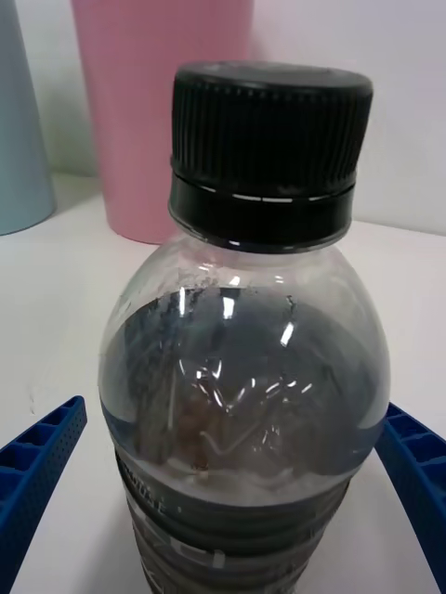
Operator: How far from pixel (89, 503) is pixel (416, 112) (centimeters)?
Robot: Looks like 44.9 centimeters.
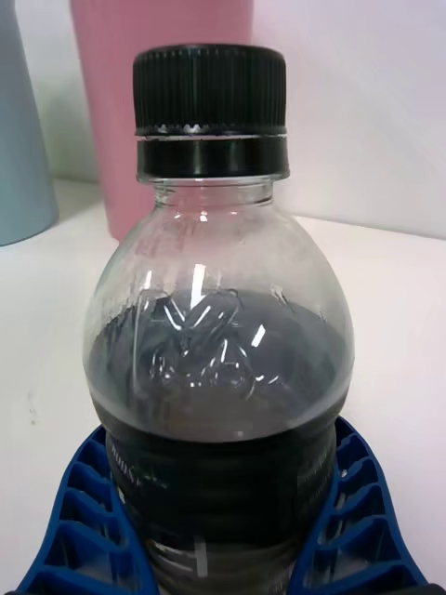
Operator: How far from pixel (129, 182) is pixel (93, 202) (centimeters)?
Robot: Looks like 16.9 centimeters.
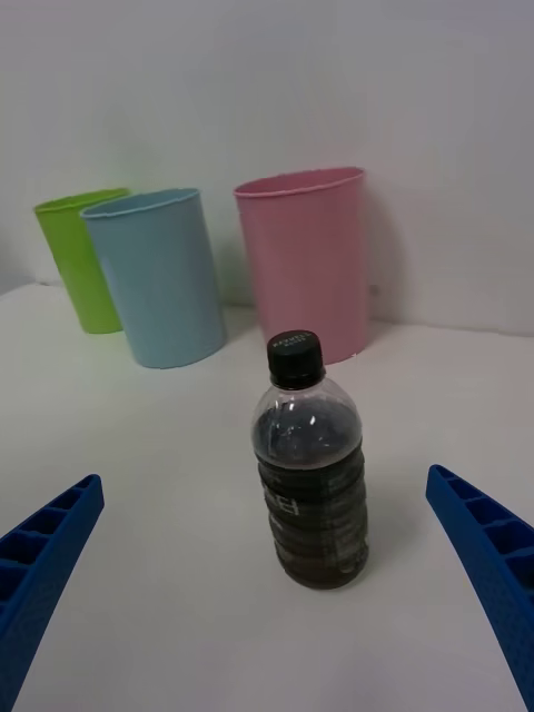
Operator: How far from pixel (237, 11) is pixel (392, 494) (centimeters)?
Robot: Looks like 60.4 centimeters.
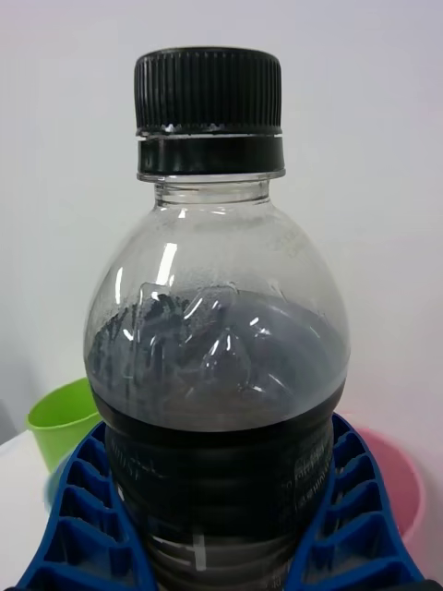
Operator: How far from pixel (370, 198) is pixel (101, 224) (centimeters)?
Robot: Looks like 40.3 centimeters.
